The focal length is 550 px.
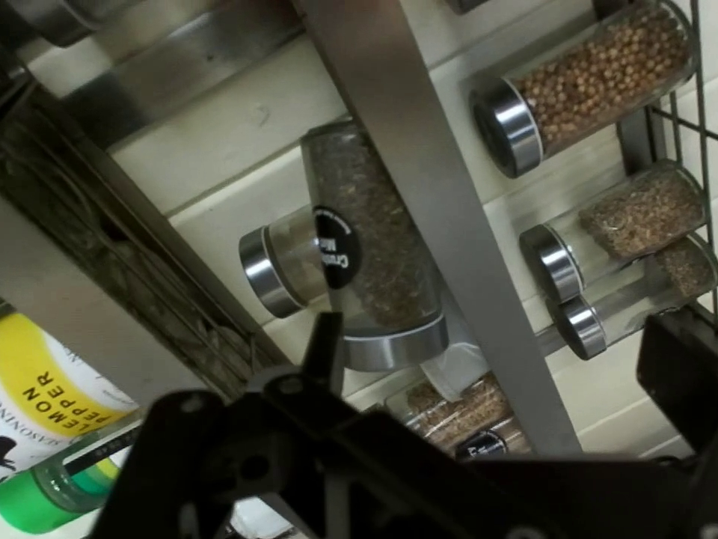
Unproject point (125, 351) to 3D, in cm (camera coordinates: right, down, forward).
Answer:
(-8.1, 2.8, 19.4)

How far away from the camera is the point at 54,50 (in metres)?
0.21

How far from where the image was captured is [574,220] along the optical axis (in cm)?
28.7

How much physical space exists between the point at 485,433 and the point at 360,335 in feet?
0.50

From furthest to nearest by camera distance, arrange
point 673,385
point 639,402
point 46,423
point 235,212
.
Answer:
point 639,402 > point 235,212 > point 46,423 > point 673,385

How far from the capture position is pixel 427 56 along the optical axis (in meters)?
0.25

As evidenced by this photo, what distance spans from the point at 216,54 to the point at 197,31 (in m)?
0.01

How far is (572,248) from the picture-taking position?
28.0 centimetres

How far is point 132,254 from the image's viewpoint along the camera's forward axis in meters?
0.23

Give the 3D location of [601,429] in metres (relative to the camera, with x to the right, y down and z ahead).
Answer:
(0.202, 0.133, 0.446)

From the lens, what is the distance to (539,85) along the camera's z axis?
22.7cm

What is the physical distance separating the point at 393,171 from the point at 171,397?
0.10 meters

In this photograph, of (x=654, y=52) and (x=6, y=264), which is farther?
(x=654, y=52)

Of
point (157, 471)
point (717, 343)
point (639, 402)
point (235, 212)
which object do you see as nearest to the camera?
point (157, 471)

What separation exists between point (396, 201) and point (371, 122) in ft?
0.11

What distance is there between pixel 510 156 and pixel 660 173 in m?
0.10

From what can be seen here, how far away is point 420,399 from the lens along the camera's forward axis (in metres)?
0.30

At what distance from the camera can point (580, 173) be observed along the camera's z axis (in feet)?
0.99

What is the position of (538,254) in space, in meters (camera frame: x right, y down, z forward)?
(0.093, -0.008, 0.281)

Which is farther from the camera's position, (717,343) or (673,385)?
(717,343)

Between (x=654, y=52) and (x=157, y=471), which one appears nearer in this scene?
(x=157, y=471)

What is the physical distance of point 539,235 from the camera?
286 millimetres

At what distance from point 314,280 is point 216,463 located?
145 millimetres
